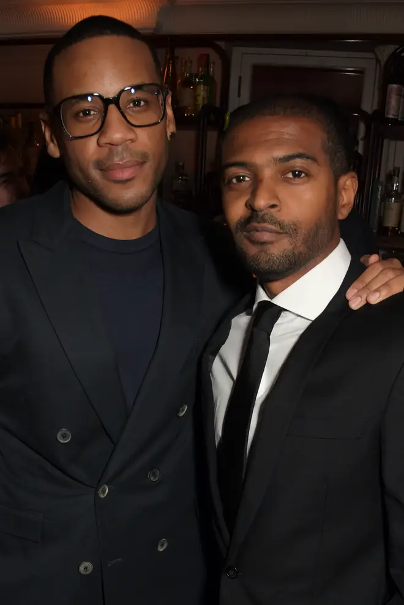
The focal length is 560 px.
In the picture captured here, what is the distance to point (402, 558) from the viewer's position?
3.26ft

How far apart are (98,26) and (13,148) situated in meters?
1.01

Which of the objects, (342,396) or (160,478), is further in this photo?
(160,478)

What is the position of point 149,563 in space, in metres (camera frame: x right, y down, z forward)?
(-0.13, 0.65, 1.40)

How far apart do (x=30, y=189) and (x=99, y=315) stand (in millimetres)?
1395

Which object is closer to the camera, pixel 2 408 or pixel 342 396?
pixel 342 396

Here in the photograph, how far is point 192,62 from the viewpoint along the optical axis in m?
3.89

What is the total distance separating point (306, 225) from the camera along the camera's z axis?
1.19 m

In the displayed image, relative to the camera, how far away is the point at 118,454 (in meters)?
1.27

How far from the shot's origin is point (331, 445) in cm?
104

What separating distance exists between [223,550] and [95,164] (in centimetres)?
91

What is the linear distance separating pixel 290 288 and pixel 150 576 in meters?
0.82

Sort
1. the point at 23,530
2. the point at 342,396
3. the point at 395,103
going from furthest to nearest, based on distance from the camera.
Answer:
the point at 395,103 > the point at 23,530 > the point at 342,396

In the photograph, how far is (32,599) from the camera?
4.25ft

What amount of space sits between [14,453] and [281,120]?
3.19 feet

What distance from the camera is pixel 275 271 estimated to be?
120cm

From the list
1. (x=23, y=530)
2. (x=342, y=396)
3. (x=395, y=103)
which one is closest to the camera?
(x=342, y=396)

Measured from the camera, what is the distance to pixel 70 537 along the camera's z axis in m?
1.29

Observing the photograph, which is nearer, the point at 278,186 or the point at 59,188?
the point at 278,186

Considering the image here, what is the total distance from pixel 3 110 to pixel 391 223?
3.02m

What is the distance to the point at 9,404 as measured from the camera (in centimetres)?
129

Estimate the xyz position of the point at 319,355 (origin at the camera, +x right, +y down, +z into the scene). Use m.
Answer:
(0.23, 0.10, 1.08)

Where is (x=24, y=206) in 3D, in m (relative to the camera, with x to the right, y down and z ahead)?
(-0.44, -0.24, 1.39)
